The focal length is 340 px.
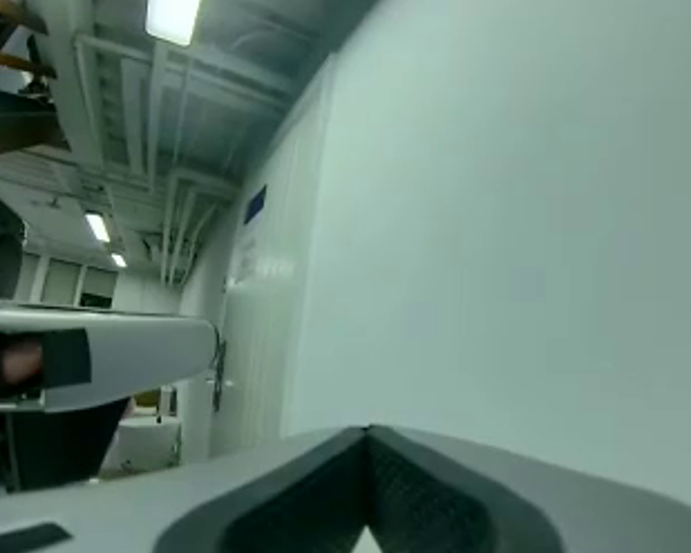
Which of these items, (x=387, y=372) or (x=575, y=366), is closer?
(x=575, y=366)

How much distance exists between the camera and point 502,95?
1.228 feet

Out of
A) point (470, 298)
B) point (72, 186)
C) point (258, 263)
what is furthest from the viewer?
point (72, 186)

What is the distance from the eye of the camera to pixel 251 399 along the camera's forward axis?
3.275 ft

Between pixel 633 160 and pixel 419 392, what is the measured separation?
0.358 metres

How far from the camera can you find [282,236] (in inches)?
39.67

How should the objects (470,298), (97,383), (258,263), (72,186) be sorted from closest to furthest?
(97,383)
(470,298)
(258,263)
(72,186)

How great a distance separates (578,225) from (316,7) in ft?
4.431

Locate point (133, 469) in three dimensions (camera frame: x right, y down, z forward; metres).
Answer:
(-1.860, 1.669, 2.505)

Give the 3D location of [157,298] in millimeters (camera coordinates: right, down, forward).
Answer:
(-2410, 295, 4094)

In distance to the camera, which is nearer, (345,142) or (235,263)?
(345,142)

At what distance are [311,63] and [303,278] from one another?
93.5 centimetres

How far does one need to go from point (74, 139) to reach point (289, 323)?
203.1cm

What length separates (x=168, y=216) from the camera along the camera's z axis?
99.96 inches

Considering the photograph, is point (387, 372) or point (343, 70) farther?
point (343, 70)

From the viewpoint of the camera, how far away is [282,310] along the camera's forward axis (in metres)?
0.887

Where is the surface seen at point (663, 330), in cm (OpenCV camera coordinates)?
(24.3, 4.4, 19.8)

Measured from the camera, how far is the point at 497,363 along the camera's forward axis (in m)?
0.331

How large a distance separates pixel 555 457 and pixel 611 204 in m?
0.235

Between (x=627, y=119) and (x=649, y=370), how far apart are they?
22.4 centimetres

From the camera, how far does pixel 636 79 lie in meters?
0.226

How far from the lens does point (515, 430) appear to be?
29.8 cm

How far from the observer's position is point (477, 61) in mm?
421
